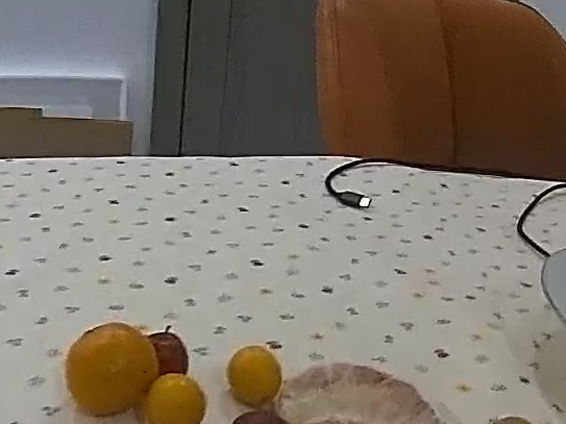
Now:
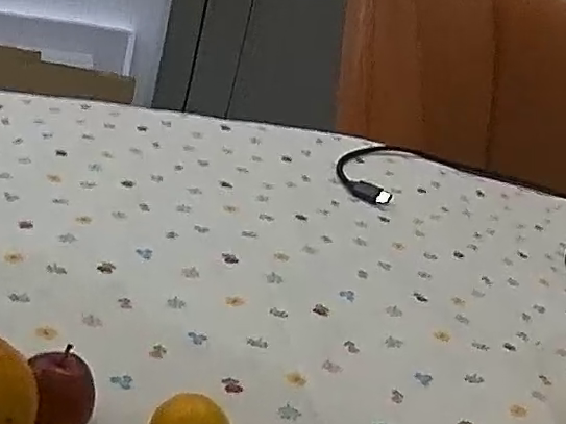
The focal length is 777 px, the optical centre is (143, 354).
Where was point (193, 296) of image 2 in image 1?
[236, 291]
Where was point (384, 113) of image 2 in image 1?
[359, 132]
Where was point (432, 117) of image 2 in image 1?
[400, 127]
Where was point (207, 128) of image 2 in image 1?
[220, 166]
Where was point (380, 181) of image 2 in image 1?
[362, 189]
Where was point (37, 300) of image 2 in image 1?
[128, 307]
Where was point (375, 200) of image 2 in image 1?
[359, 205]
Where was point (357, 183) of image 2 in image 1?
[343, 194]
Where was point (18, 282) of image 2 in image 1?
[112, 297]
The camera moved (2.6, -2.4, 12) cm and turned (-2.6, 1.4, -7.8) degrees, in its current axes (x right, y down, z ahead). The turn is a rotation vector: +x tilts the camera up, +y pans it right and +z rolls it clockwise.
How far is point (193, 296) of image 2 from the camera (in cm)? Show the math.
In image 1: (236, 291)
Lens distortion: small
Corrected for the turn = (236, 291) rotated by (2.6, -1.4, 7.8) degrees = (227, 268)
Disparity in x = 227 − 193 = 34 px
Pixels from centre = 227 − 143 = 84 px
Depth = (focal length × move right − pixels from centre × move ahead) / disparity = (777 × 2.6 − 84 × 12) / 34 = (2020.2 − 1008) / 34 = 1012.2 / 34 = 29.8 cm
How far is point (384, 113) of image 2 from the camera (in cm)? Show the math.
In image 1: (359, 132)
Lens distortion: too large to triangulate
Depth ≈ 53.8 cm
